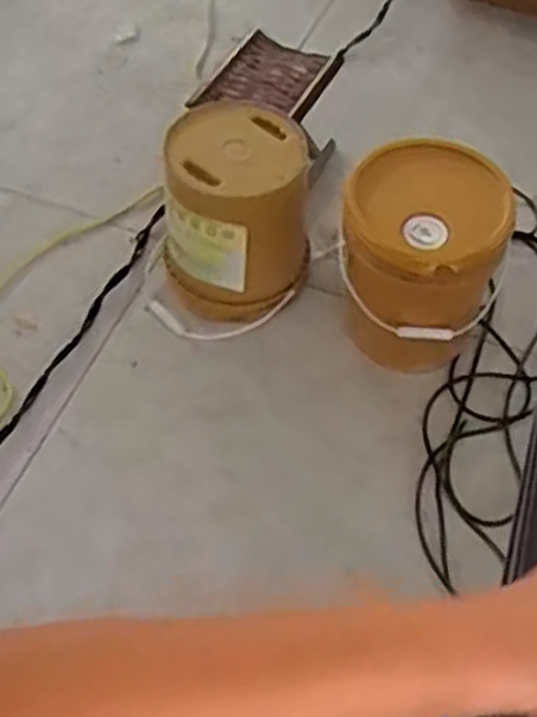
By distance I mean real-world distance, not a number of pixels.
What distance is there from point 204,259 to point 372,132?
0.776 metres

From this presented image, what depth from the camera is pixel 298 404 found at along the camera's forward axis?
1740mm

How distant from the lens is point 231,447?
1.695 meters

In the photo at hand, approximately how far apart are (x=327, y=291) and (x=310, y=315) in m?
0.104

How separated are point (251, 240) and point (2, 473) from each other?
2.044 feet

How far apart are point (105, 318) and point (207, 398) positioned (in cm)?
29.0

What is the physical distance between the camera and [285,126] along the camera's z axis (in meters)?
1.719

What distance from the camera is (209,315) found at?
1.815 metres

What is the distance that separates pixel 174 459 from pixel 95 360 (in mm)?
266

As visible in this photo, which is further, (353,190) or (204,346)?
(204,346)

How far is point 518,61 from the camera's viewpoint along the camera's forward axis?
2363 millimetres

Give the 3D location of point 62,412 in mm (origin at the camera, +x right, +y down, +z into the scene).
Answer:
(-387, 99, 1696)

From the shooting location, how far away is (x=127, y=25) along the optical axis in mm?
2382

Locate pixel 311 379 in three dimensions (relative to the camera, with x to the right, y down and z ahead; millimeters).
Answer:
(89, 41, 1763)

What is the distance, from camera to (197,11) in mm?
2479

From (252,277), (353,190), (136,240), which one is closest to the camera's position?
(353,190)

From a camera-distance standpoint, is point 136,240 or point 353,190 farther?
point 136,240

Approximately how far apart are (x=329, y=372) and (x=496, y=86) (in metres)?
1.063

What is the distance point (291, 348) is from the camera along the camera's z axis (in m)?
1.788

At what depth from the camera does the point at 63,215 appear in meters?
1.999

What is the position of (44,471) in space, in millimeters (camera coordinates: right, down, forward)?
(-402, 202, 1627)

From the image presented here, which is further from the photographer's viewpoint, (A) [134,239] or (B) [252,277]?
(A) [134,239]

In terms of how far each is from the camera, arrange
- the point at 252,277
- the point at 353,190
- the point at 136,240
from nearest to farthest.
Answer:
the point at 353,190 < the point at 252,277 < the point at 136,240
